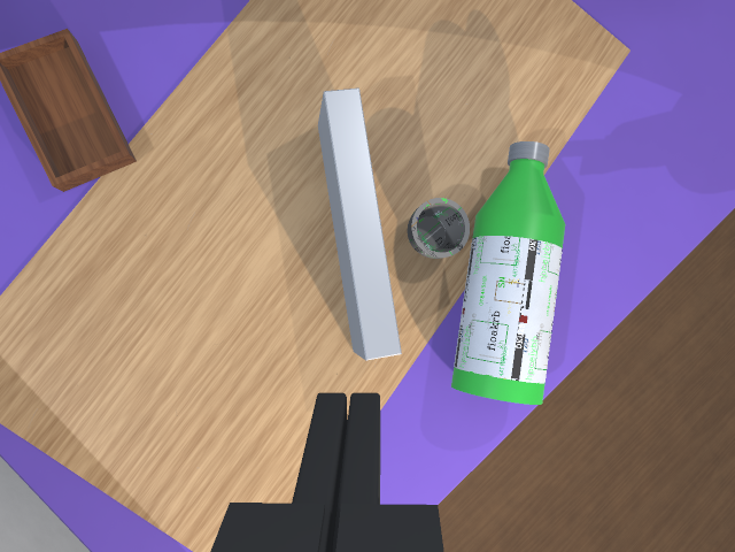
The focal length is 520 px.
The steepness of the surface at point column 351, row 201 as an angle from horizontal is 0 deg.
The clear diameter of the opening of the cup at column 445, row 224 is 3.8 centimetres.
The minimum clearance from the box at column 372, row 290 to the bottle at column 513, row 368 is 5.0 centimetres.
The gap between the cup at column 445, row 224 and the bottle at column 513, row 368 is 0.5 centimetres.
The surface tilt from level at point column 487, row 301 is 49 deg.
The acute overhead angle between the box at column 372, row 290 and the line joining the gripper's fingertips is 81 deg.
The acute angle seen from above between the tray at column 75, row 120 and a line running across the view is 64 deg.
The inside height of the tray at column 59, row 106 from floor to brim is 1.4 centimetres.
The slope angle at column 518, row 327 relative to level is 8 deg.
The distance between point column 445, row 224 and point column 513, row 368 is 12.8 centimetres.
